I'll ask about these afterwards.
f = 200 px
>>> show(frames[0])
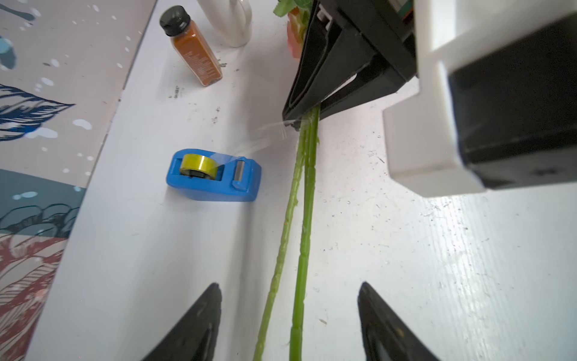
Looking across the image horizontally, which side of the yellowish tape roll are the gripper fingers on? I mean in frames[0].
Right
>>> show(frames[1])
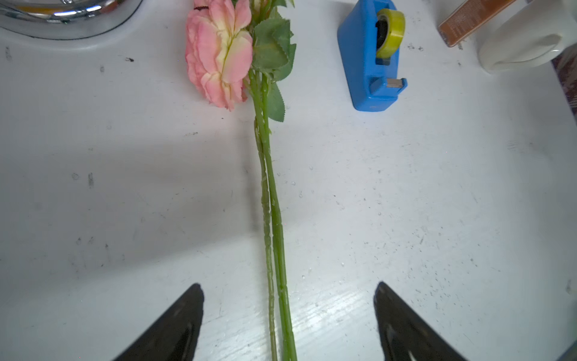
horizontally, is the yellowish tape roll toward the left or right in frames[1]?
Right
